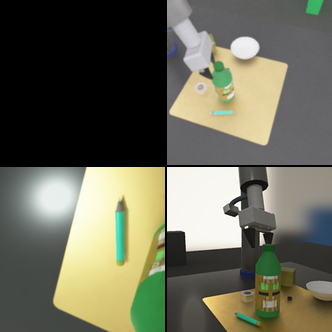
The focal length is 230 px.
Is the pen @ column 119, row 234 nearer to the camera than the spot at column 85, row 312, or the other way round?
pen @ column 119, row 234
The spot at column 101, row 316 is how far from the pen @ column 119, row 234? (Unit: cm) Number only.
15.1
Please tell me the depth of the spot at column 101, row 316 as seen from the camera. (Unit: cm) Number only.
35.2
